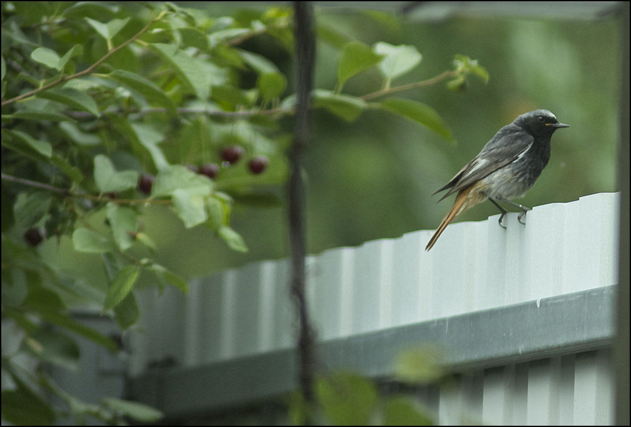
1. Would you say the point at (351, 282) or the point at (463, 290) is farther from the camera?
point at (351, 282)
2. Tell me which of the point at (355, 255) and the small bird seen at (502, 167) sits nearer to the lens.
small bird seen at (502, 167)
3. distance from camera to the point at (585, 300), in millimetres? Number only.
857
